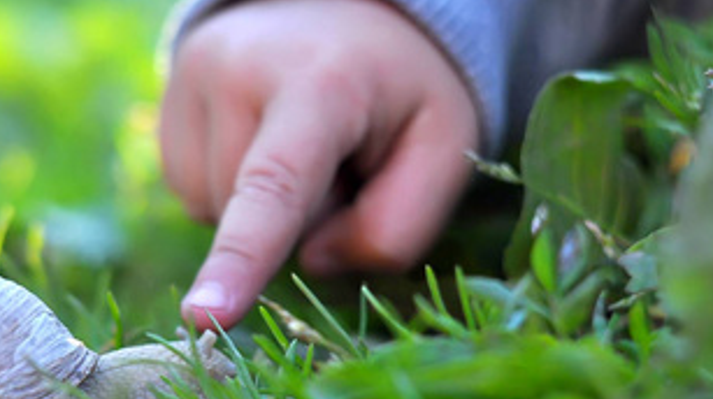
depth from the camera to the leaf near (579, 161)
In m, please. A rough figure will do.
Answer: The camera is 0.31 meters from the leaf near (579, 161).
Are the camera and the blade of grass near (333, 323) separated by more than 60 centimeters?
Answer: no
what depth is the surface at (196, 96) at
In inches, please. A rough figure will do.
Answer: The camera is 15 inches from the surface at (196, 96).
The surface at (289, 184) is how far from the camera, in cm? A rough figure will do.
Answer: The camera is 34 centimeters from the surface at (289, 184).
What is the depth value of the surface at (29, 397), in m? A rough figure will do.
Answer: Its depth is about 0.29 meters.
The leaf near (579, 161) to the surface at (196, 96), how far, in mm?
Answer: Somewhere around 101 millimeters.
